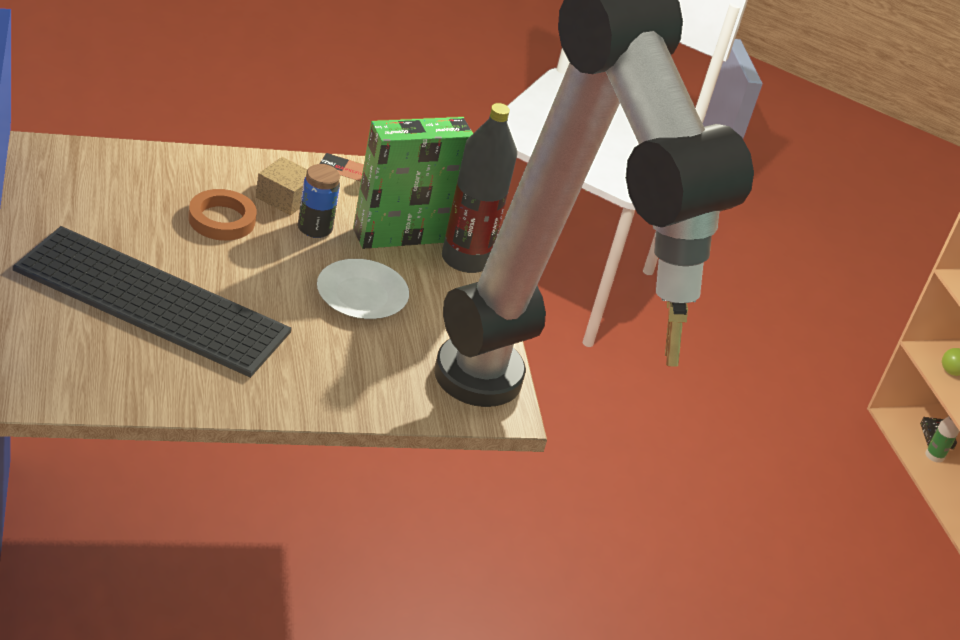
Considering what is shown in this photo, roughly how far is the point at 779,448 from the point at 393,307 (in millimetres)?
1537

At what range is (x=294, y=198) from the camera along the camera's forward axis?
278.2 centimetres

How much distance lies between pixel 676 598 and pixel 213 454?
41.39 inches

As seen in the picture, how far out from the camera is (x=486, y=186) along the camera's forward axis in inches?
104.57

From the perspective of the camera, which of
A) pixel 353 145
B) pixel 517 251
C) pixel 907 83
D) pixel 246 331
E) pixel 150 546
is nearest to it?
pixel 517 251

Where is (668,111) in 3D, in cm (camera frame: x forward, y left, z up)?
(200.1, -23.5, 26.0)

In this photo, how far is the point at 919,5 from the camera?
497.0 centimetres

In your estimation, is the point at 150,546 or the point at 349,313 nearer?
the point at 349,313

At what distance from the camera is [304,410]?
244.1cm

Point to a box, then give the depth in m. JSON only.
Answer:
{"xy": [409, 181], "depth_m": 2.703}

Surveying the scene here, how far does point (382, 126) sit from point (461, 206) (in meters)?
0.189

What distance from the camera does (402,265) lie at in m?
2.755

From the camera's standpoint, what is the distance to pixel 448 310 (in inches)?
97.70

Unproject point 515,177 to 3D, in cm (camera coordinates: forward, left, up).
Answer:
(453.5, -10.0, 40.3)

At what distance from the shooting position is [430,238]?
9.208 feet

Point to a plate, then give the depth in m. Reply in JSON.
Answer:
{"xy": [363, 288], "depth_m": 2.682}

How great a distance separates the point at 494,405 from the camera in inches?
99.22

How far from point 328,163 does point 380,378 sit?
0.574m

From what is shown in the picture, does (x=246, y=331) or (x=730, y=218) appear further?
(x=730, y=218)
